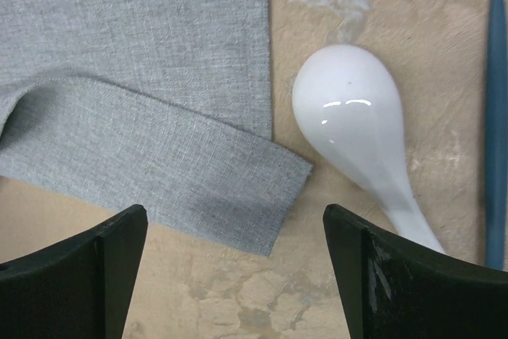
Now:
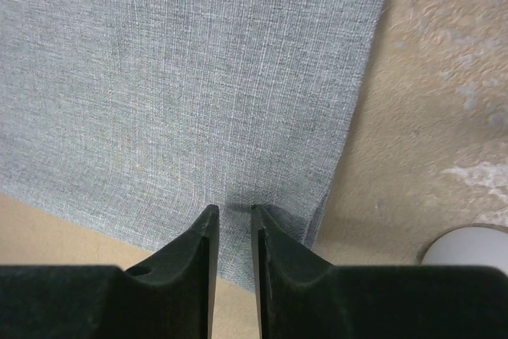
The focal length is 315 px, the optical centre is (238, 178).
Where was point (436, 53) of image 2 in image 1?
out of view
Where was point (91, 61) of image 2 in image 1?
out of view
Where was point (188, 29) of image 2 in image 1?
out of view
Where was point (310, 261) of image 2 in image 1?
on the gripper
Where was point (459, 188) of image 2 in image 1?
[305, 12]
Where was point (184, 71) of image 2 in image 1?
out of view
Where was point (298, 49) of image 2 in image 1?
out of view
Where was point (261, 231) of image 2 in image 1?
on the gripper
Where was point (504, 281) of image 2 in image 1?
on the gripper
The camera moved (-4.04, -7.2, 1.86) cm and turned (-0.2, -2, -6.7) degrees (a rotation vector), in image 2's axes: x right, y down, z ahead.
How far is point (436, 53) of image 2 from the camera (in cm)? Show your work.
Match in image 1: out of view, so can't triangulate
Depth by eye: about 10.3 cm
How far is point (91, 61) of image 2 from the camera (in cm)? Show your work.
Match in image 1: out of view, so can't triangulate
Depth by eye: about 15.4 cm
